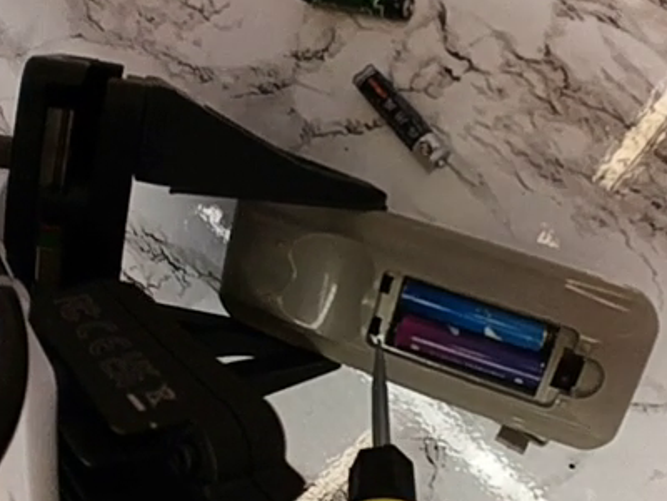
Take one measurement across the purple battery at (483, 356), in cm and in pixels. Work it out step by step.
Actual size ≈ 4.3 cm
Endpoints: (396, 329), (543, 375)
Apparent size = √((543 - 396)² + (375 - 329)²) = 154 px
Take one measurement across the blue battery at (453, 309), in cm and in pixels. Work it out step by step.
Actual size ≈ 4.2 cm
Endpoints: (402, 293), (547, 339)
Apparent size = √((547 - 402)² + (339 - 293)²) = 152 px
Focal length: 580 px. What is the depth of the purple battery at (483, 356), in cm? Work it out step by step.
Distance = focal length · actual size / apparent size = 580 · 4.3 / 154 = 16.2 cm
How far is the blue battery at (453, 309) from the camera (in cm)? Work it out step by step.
Distance = focal length · actual size / apparent size = 580 · 4.2 / 152 = 16.0 cm
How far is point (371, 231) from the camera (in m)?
0.162
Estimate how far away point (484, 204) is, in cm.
18.7
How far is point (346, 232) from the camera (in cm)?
16.4
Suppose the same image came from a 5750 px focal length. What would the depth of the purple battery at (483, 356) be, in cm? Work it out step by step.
Distance = focal length · actual size / apparent size = 5750 · 4.3 / 154 = 160.6 cm
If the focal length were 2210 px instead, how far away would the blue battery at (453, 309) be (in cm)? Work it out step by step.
Distance = focal length · actual size / apparent size = 2210 · 4.2 / 152 = 61.1 cm
